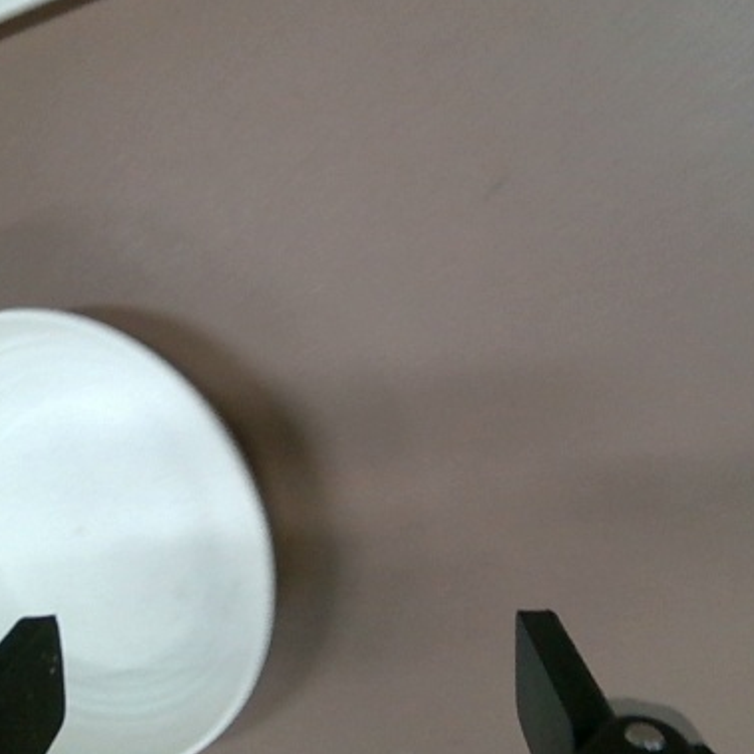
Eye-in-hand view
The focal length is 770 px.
If the gripper were to line up with the plate at [50, 472], would it shift left or right?
Left

What is the depth gap between the gripper fingertips and the plate at [50, 472], along the approach direction only?
6.4 inches

